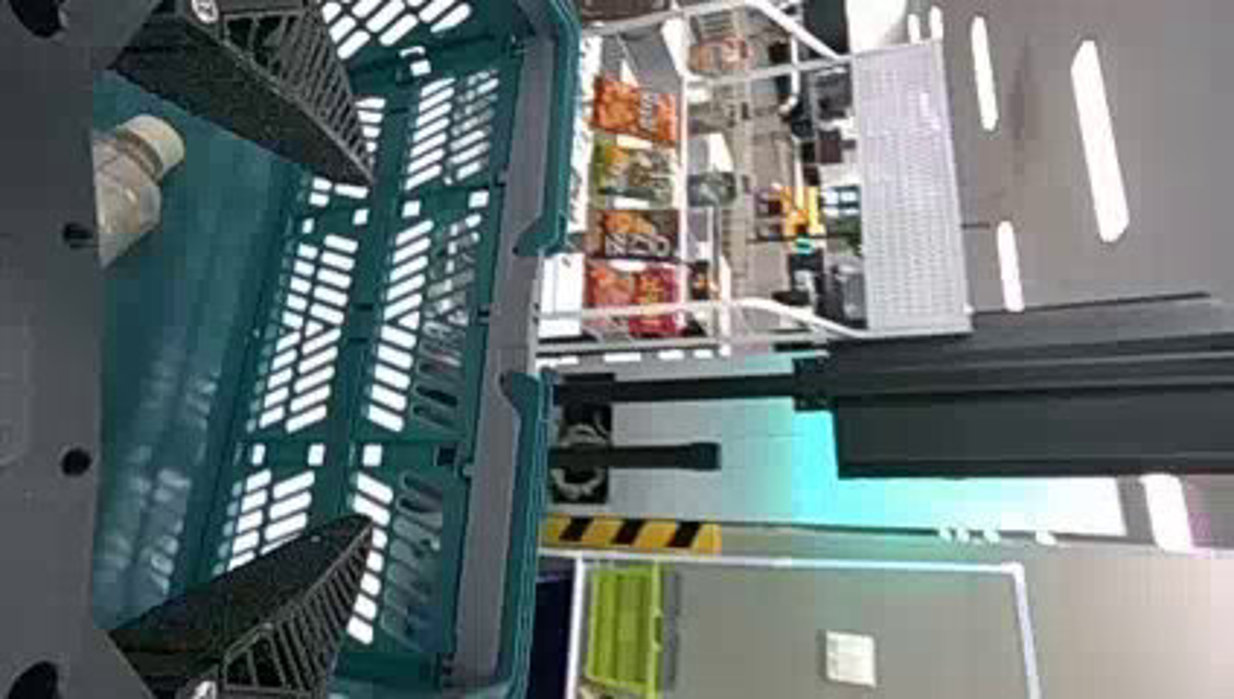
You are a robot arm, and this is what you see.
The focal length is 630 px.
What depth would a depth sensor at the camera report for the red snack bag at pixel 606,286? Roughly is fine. 58 in
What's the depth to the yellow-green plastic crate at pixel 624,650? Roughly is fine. 67 in
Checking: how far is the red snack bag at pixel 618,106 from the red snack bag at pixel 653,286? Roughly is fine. 18 in
